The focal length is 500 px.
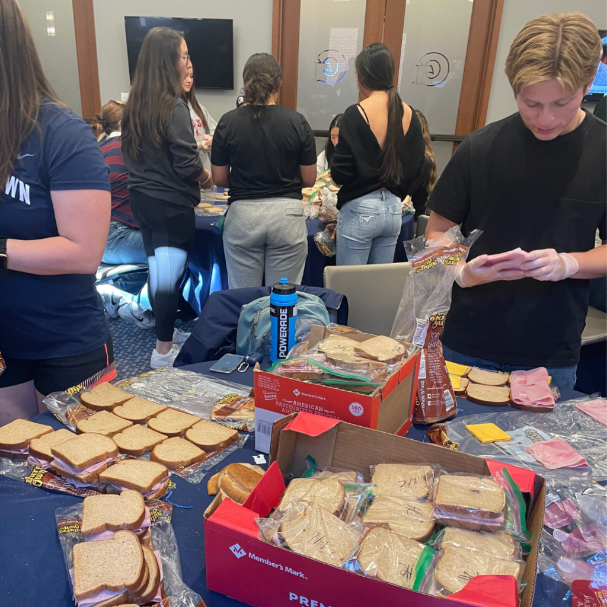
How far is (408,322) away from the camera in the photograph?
123 centimetres

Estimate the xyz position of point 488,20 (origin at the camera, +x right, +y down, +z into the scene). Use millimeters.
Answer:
(1938, -2971, 5238)

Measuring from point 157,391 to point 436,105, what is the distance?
5298mm

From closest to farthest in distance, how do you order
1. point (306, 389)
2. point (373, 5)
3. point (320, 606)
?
point (320, 606)
point (306, 389)
point (373, 5)

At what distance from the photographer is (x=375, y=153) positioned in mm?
2674

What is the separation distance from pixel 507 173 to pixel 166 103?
5.76ft

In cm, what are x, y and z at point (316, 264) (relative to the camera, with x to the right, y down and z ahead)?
(9, -26, 337)

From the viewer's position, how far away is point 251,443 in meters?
1.11

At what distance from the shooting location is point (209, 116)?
5.35 metres

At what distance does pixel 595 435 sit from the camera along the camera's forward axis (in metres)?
1.15

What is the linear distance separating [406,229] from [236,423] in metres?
2.61

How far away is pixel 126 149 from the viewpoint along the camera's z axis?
8.70 ft

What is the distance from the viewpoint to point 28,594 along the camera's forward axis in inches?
28.9

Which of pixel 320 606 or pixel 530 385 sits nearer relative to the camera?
pixel 320 606

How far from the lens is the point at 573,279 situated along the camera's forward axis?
149 centimetres

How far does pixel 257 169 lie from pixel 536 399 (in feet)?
6.13

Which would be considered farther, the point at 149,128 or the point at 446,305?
the point at 149,128

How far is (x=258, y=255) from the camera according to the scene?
290cm

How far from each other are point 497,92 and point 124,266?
173 inches

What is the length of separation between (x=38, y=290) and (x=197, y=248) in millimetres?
2189

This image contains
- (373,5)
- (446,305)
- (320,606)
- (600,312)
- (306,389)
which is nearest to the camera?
(320,606)

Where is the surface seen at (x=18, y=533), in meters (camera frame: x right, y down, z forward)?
(-0.48, 0.39, 0.84)

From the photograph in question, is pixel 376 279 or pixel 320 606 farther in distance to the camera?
pixel 376 279
